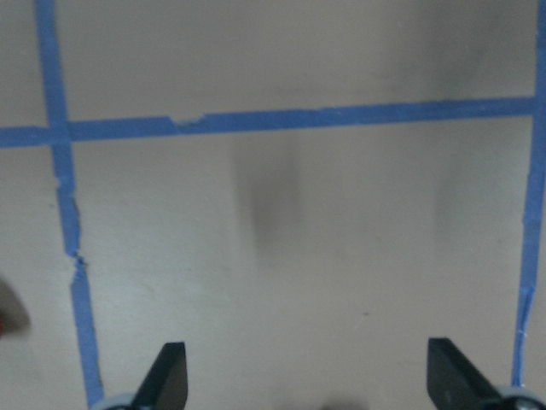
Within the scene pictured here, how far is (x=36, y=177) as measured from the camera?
193mm

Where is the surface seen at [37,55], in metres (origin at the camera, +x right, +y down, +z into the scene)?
(-0.111, -0.071, 0.184)

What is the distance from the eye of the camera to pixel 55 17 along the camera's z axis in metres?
0.182

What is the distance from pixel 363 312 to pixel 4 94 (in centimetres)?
21.1

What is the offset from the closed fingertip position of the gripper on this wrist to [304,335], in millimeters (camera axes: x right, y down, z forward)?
(4, 13, 57)

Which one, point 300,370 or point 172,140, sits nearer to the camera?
point 172,140

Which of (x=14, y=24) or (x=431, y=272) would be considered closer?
(x=14, y=24)

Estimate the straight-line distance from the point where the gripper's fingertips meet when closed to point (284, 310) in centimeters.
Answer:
5.4

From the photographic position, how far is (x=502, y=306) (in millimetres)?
222

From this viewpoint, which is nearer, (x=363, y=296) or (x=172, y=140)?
(x=172, y=140)

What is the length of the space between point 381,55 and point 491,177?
0.086m

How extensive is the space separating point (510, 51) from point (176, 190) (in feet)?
0.594

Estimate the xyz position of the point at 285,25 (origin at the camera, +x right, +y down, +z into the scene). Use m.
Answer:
(0.005, -0.086, 0.189)

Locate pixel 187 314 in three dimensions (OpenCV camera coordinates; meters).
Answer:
(-0.046, 0.058, 0.211)

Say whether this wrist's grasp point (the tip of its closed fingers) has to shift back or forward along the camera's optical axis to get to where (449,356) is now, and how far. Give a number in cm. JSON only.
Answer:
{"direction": "back", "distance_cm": 3.2}

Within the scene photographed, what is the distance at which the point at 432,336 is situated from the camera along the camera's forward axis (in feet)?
0.731

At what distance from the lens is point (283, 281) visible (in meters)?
0.212

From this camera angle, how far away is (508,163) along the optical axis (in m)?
0.207

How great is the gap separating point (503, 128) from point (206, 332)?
0.621ft

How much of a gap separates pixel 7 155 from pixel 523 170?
261mm

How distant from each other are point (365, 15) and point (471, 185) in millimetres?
102

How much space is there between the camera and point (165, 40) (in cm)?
18.6

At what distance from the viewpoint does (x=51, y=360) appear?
0.691 feet

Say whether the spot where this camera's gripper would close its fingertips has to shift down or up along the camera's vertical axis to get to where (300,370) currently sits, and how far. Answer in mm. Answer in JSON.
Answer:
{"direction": "down", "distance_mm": 34}

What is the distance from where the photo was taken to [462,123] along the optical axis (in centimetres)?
20.2
